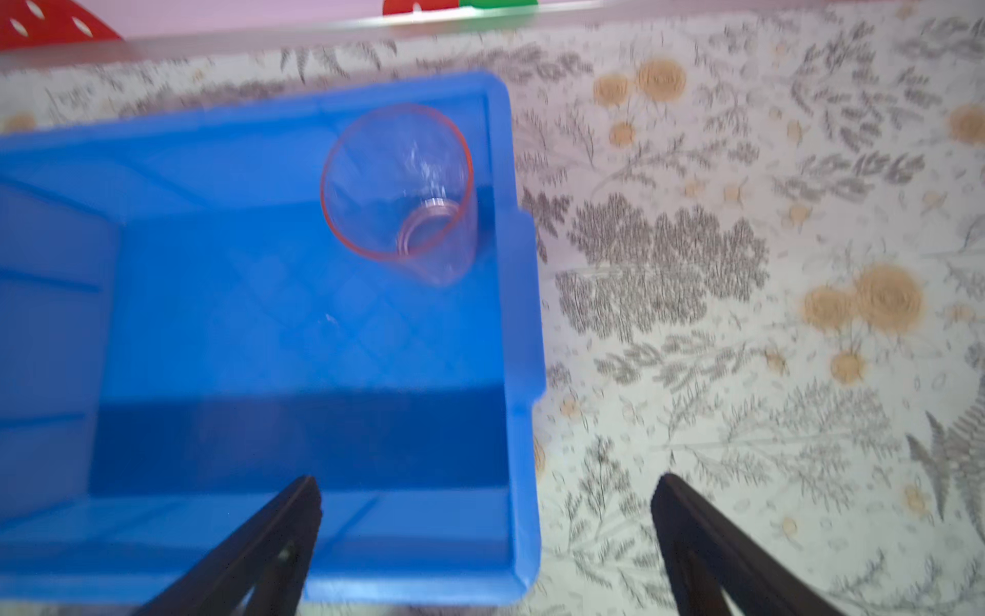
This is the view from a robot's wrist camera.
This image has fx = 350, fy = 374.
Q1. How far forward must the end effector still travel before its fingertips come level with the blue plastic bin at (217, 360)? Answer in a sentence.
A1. Ignoring sideways offset, the blue plastic bin at (217, 360) is ahead of the fingertips along the approach axis by 16.8 cm.

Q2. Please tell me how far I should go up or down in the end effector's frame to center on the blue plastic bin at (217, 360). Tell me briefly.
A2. Go 7.8 cm down.

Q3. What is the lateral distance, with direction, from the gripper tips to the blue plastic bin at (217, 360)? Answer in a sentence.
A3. The left/right gap between the gripper fingers and the blue plastic bin at (217, 360) measures 21.3 cm to the left.

